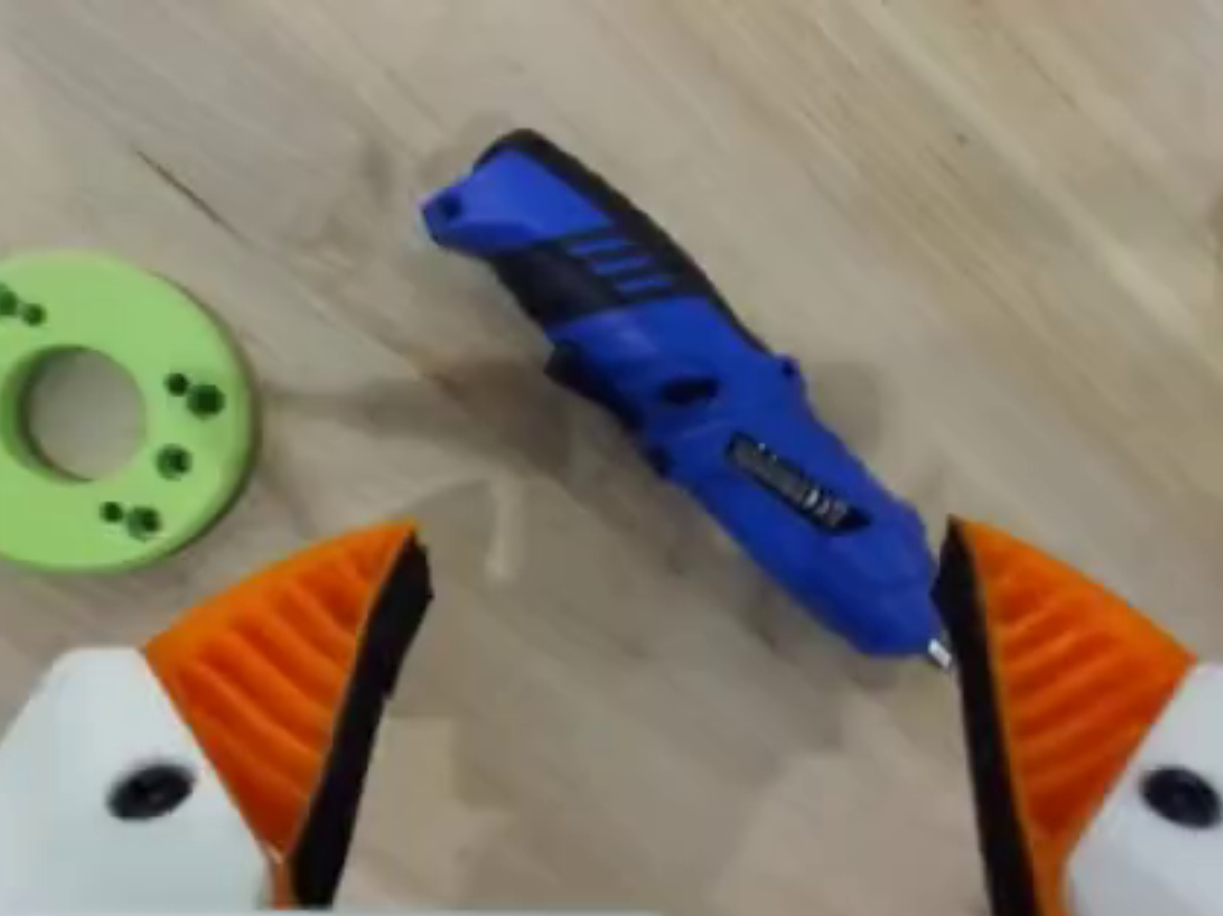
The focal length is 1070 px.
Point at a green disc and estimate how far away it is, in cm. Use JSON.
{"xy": [48, 304], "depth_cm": 28.9}
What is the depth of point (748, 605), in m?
0.363
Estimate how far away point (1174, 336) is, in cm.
39.1
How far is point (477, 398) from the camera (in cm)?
33.8
